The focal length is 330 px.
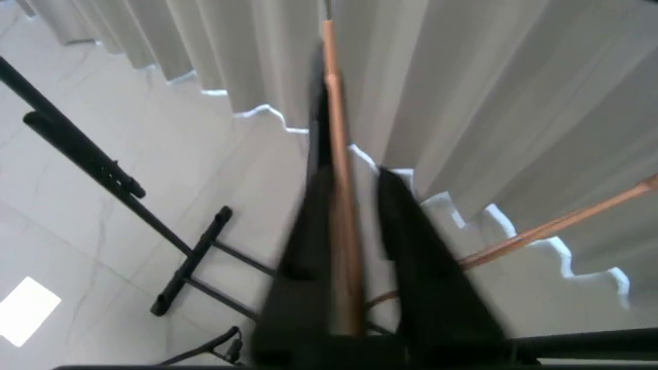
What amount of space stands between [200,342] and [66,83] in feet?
4.17

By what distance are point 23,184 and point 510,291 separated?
1790 mm

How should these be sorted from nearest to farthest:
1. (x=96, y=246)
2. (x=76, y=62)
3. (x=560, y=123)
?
(x=560, y=123) < (x=96, y=246) < (x=76, y=62)

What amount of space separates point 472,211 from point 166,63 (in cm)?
134.7

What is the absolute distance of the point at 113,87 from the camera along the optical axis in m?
1.45

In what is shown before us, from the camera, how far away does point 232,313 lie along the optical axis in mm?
1057

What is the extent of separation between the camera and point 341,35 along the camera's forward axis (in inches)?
34.53

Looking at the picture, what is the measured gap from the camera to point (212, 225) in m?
1.15

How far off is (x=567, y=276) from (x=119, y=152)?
1.72 meters

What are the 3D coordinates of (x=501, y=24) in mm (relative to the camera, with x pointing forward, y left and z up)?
(666, -353, 325)

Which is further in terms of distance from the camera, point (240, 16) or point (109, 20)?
point (109, 20)

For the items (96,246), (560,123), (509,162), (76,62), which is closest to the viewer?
(560,123)

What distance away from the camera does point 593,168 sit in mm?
823

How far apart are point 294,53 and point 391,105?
0.34 meters

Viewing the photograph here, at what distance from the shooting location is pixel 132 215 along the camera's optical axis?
3.903ft

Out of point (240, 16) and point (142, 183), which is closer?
point (240, 16)

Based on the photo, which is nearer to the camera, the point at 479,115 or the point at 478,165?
the point at 479,115

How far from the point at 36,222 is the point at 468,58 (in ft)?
4.82

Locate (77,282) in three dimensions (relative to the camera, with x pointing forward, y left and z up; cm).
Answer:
(108.1, 81.4, -31.7)

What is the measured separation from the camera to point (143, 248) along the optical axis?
1.14 m

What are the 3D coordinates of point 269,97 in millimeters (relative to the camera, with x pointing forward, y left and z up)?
(1320, 222, 349)

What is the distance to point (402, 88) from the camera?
0.92m

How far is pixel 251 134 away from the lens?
1.37m
